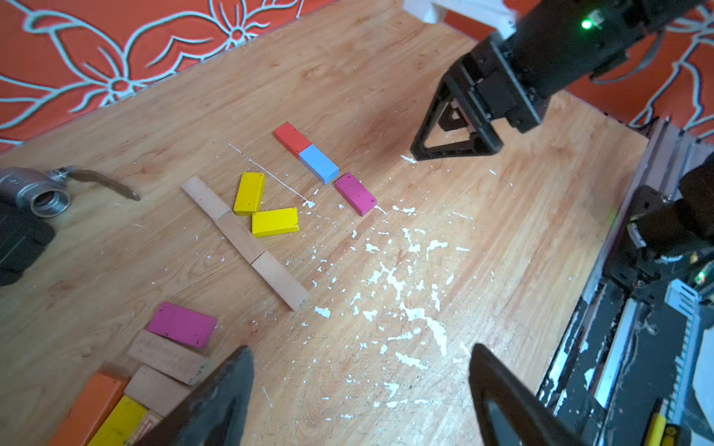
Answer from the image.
Is the gripper to the left of the blue block at (x=313, y=158) in the image? -> Nope
Robot: what's my move to the red block at (x=291, y=138) in my own frame, on all axes, in inches? -> Left 4.3 inches, up 0.4 inches, forward 13.5 inches
How far must I push the gripper forward so the fingertips line up with the magenta block at (x=179, y=324), in inches? -> 5.0 inches
My fingers need to get to the orange block at (x=100, y=397). Left or right, up or down, forward or back, by how much each, in inches? -> Left 9.7 inches, down 6.4 inches, forward 3.0 inches
Sideways, where's the magenta block at (x=179, y=324) compared to the fingertips, in inches? -> Left 7.7 inches
how far ahead of the gripper tips is the blue block at (x=313, y=158) along its axis
Report lengths in inches. -> 12.3 inches
